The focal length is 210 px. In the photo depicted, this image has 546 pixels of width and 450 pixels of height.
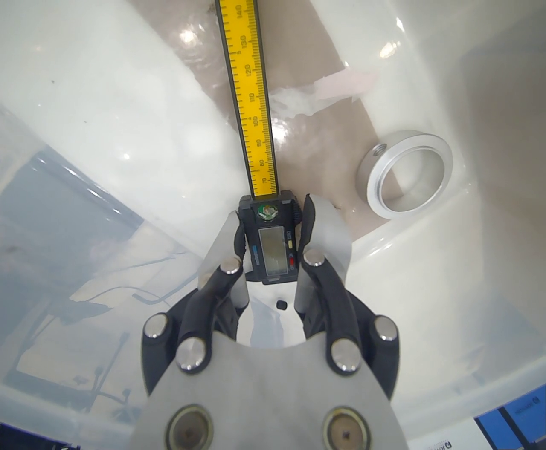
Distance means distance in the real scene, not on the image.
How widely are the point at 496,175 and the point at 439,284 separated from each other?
11.5 cm

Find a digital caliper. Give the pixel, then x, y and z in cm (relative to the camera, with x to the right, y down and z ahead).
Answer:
(251, 106), at (-0.9, -4.8, 8.8)

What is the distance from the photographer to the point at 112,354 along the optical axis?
210 mm

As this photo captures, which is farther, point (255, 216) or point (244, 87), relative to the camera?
point (255, 216)

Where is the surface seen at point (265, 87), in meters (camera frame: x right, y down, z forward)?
(-0.003, -0.054, 0.085)

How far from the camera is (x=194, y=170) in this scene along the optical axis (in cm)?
11.1

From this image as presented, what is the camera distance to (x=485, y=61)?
0.090 meters

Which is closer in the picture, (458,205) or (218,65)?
(218,65)

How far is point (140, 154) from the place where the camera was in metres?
0.104

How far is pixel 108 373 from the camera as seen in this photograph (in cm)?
23.6

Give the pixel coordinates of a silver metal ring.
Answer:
[405, 171]

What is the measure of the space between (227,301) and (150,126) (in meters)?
0.091

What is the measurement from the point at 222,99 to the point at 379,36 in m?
0.075

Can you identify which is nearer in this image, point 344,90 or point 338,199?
point 344,90

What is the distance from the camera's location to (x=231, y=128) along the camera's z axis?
101 millimetres

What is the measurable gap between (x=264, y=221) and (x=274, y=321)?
11.6 centimetres

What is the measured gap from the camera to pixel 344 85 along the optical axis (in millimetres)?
94

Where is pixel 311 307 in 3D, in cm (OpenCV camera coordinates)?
(1.5, 3.6, 8.0)

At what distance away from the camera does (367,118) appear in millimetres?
103
